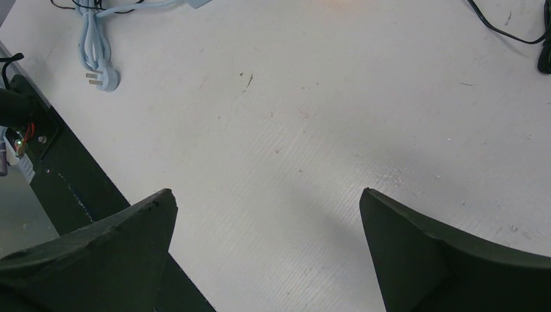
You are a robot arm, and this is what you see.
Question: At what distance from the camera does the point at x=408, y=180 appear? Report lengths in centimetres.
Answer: ~29.3 centimetres

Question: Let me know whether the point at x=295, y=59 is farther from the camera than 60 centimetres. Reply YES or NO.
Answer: NO

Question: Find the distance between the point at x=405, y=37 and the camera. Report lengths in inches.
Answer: ~12.5 inches

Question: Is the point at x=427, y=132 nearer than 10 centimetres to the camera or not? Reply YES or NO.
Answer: NO

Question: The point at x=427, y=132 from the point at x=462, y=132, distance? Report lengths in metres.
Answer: ~0.028 metres

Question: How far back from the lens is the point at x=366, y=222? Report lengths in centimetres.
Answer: ~14.3 centimetres

